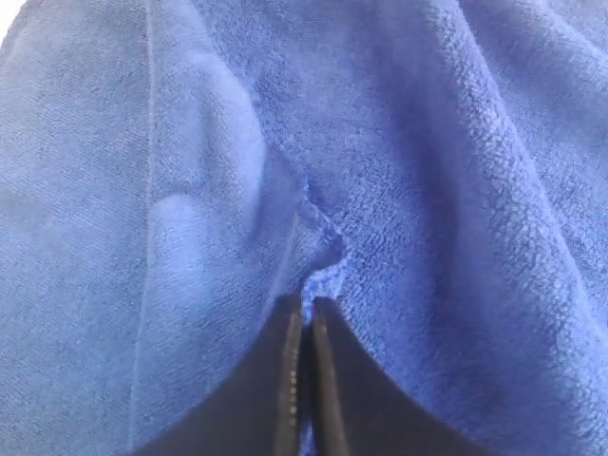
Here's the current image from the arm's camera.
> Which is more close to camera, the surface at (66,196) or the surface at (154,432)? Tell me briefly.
The surface at (154,432) is nearer.
